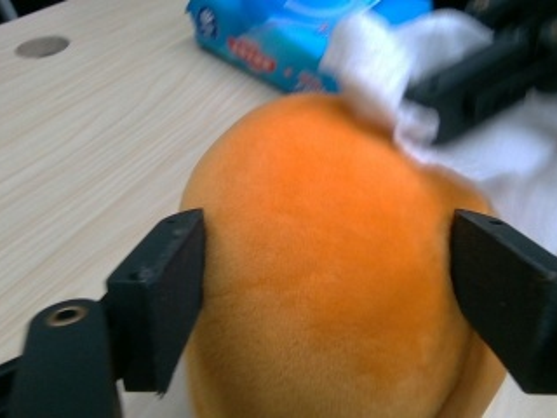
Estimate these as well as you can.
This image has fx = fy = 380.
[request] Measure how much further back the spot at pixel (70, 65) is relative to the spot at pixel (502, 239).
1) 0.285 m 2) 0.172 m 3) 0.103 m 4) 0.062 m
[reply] 1
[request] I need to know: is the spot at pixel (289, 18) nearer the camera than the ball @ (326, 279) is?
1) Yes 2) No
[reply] 2
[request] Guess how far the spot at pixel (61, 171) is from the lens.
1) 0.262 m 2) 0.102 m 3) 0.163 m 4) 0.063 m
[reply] 1
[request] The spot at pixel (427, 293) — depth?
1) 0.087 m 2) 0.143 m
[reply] 1
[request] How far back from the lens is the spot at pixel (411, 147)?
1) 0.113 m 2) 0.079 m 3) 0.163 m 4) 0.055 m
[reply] 1
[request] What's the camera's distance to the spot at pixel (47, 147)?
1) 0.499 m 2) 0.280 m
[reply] 2
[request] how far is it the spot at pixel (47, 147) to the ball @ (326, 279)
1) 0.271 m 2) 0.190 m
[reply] 1
